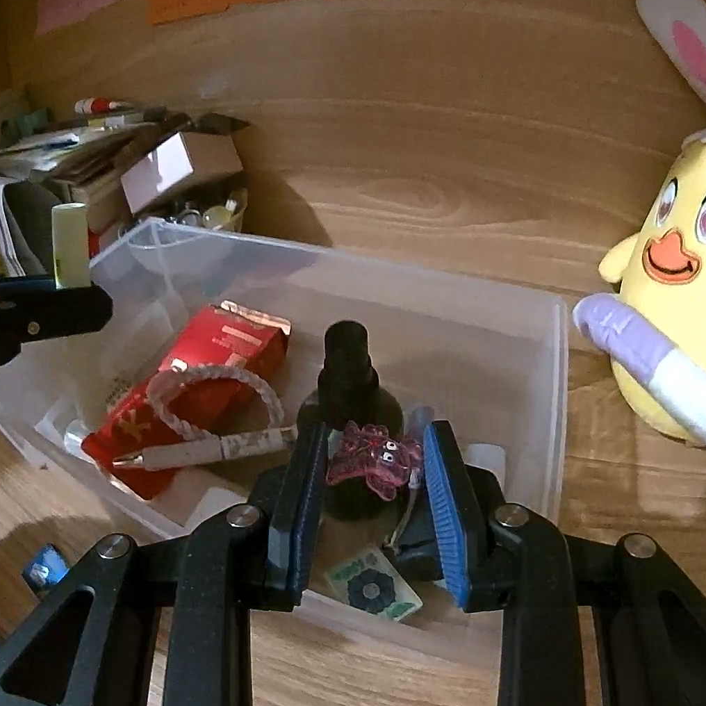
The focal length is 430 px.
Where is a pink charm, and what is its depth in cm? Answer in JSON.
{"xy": [374, 461], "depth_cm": 12.2}
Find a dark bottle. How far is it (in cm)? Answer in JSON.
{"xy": [351, 376], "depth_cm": 14.2}
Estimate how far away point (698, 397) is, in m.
0.139
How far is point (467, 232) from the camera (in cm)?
31.8
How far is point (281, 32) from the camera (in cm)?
25.6
